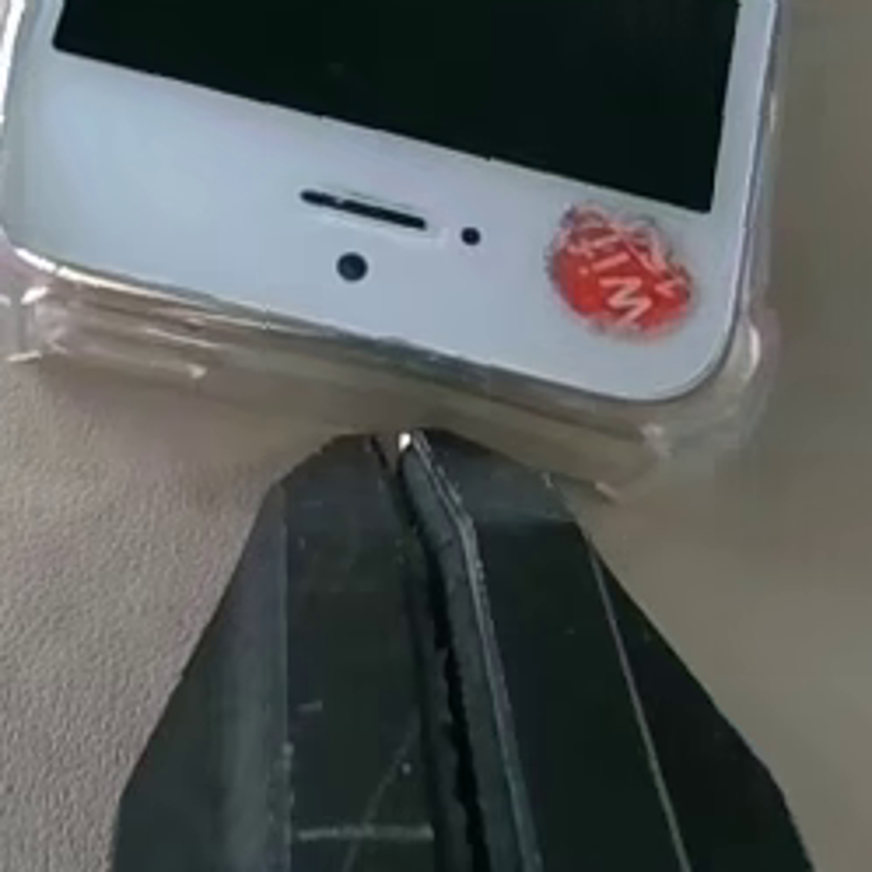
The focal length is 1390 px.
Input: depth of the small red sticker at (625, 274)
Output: 102mm
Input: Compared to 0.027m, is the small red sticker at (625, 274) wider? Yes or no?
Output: no
